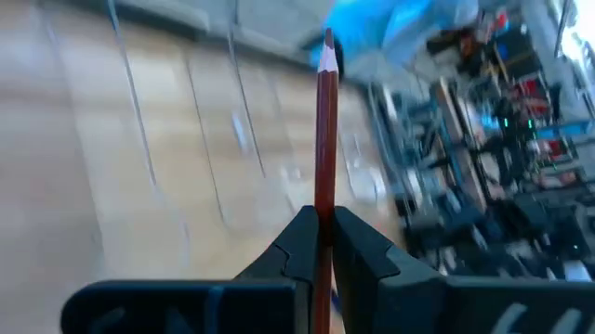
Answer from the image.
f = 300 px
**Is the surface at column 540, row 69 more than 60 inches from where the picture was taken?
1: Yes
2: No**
1

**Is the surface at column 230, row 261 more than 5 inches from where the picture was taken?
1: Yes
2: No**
1

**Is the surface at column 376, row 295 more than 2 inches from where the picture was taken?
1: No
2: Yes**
2

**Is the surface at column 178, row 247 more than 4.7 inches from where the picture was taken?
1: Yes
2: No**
1

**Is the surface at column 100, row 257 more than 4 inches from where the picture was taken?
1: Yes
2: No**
1

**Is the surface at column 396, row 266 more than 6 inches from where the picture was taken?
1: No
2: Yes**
1

